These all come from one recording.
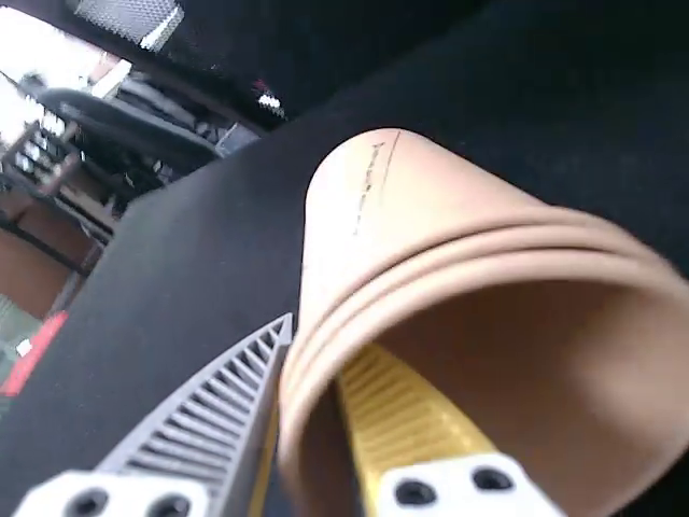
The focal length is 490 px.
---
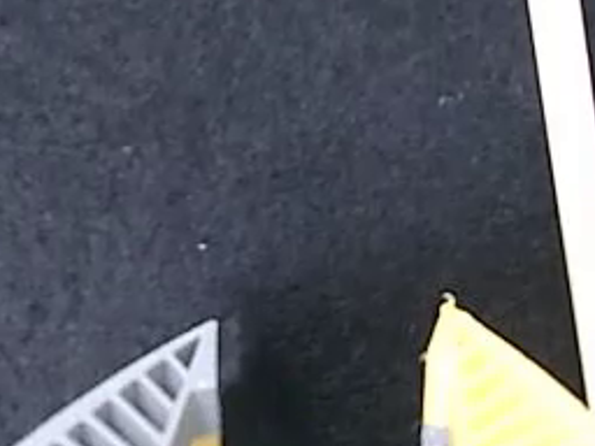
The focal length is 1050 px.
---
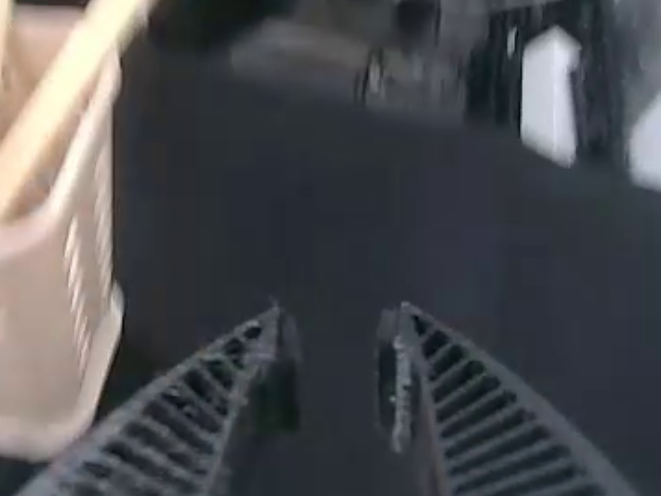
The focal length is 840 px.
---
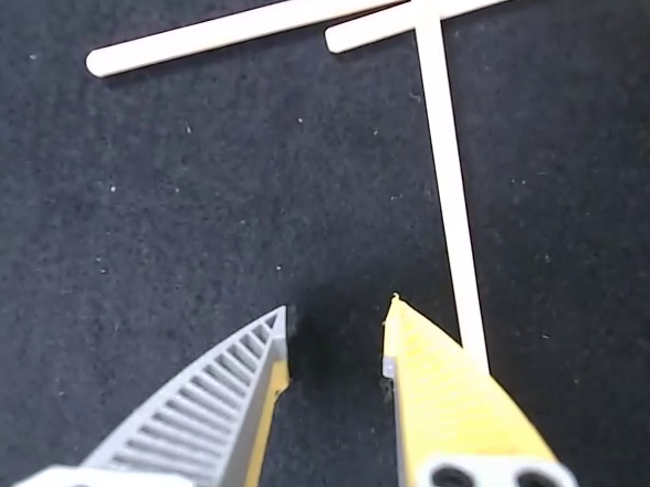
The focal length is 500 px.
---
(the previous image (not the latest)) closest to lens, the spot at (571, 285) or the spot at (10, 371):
The spot at (10, 371).
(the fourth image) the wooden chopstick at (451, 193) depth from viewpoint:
12.0cm.
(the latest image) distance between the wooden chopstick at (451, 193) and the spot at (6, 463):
13.4cm.
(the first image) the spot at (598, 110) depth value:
17.8cm.
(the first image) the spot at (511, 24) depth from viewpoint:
24.7cm.
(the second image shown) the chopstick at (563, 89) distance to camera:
12.0cm.
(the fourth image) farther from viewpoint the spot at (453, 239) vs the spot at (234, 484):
The spot at (453, 239).
